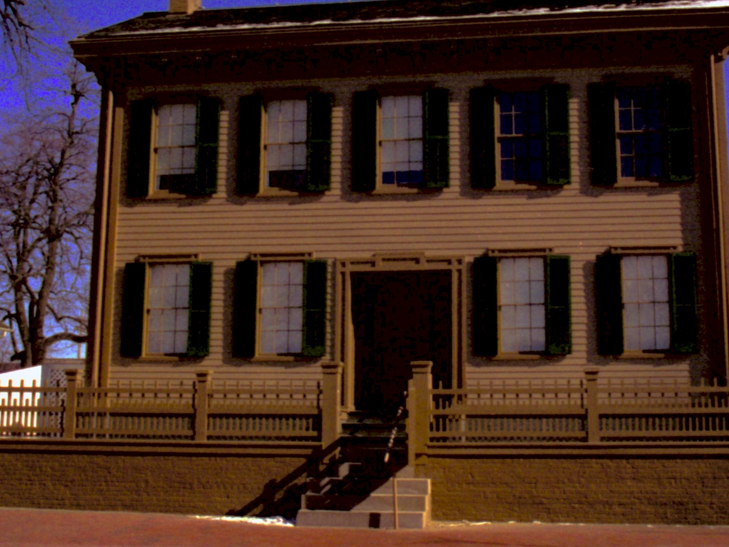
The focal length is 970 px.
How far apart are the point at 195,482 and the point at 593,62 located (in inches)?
360

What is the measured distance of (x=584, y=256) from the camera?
1553 cm

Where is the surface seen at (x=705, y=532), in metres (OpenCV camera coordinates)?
(4.34, 3.28, 12.20)

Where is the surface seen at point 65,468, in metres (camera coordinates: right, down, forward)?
(-4.37, 2.85, 14.70)

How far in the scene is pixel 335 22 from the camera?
16.4 m

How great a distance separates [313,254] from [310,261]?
7.3 inches

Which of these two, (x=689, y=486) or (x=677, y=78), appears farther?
(x=677, y=78)

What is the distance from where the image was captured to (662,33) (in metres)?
15.4

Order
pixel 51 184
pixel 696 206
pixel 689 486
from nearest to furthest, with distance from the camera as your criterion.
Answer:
pixel 689 486 < pixel 696 206 < pixel 51 184

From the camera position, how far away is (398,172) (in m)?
16.5

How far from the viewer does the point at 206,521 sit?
43.6 feet

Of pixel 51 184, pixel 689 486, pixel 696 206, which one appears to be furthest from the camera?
pixel 51 184

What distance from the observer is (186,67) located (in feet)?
56.6

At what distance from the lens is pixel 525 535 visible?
11782 mm

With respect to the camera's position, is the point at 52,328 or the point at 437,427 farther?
the point at 52,328

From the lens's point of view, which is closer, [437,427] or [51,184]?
[437,427]

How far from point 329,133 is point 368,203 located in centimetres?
141

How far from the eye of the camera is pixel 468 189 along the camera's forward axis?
16.1 meters

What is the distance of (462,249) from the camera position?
52.3 feet

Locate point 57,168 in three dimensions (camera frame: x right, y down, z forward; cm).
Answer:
(-1045, -363, 3390)

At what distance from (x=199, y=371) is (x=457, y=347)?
4090mm

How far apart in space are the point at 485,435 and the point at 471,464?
432mm

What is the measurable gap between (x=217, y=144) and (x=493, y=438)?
23.6ft
